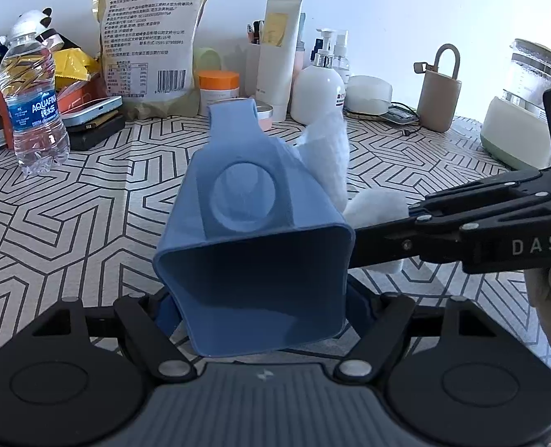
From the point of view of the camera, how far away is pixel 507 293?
185mm

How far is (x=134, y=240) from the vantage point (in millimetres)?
194

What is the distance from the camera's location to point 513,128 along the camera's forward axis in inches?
15.17

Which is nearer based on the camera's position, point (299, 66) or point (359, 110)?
point (299, 66)

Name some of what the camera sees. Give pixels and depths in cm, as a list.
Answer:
- patterned table (54, 217): 20.0 cm

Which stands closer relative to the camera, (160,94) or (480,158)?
(160,94)

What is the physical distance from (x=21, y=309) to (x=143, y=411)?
0.505ft

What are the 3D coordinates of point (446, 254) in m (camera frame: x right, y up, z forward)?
(0.073, -0.014, 0.116)

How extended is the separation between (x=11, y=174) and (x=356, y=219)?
1.122ft

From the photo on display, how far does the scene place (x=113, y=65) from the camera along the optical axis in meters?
0.329

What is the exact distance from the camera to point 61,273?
160mm

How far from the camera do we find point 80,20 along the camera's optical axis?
352 mm

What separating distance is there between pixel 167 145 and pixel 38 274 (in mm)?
207

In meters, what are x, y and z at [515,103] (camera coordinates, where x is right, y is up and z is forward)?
(0.415, 0.198, 0.378)

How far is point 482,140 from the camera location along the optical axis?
1.531ft

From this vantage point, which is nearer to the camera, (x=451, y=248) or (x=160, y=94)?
(x=451, y=248)

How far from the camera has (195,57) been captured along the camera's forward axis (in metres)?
0.412

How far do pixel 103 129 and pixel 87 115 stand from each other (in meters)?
0.027
